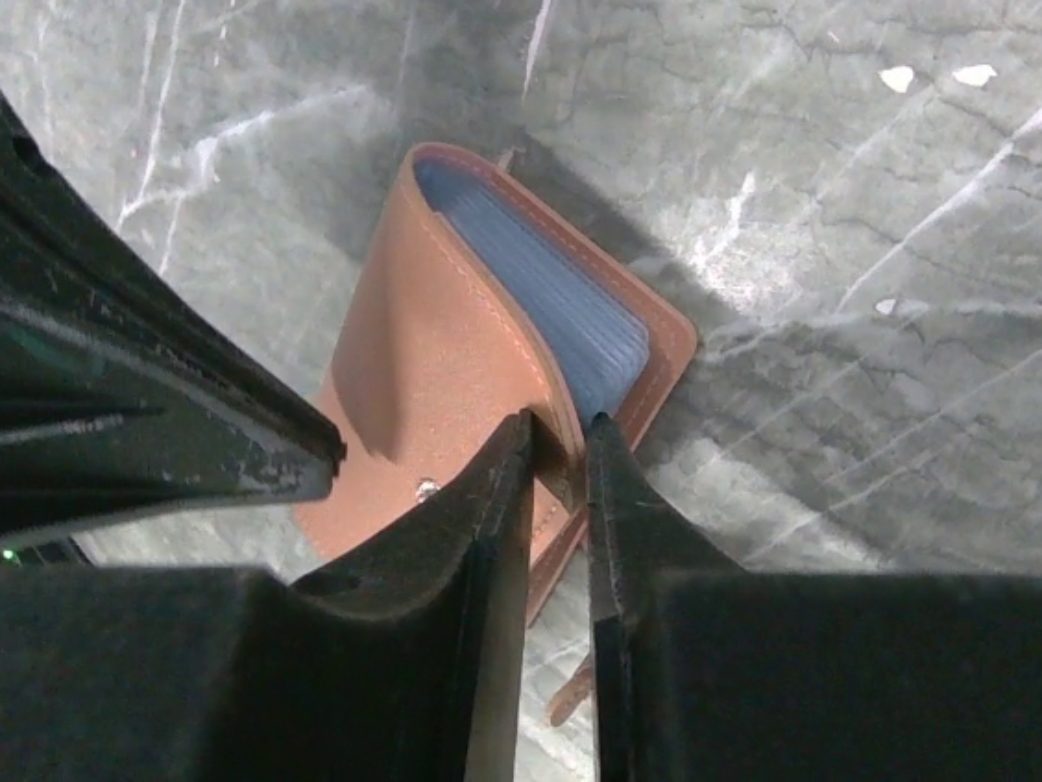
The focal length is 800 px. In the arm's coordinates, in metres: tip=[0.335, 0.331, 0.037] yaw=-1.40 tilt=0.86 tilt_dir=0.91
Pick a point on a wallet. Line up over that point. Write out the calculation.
Wallet: at (505, 320)
Going straight down, the gripper lands at: (634, 401)
Error right in the image ≈ -0.011 m
Error up in the image ≈ 0.020 m
Image right, in the arm's axes = (cos(yaw), sin(yaw)) = (cos(-1.40), sin(-1.40)) = (0.170, -0.985)
Image up, in the arm's axes = (-sin(yaw), cos(yaw)) = (0.985, 0.170)
Move = error right * image right + error up * image up = -0.011 * (0.170, -0.985) + 0.020 * (0.985, 0.170) = (0.018, 0.014) m
Target = tip + move = (0.335, 0.331) + (0.018, 0.014) = (0.353, 0.345) m
Distance to move = sqrt(0.018^2 + 0.014^2) = 0.023 m
Lined up before moving (within 0.02 m)? 0.023 >= 0.02, so no
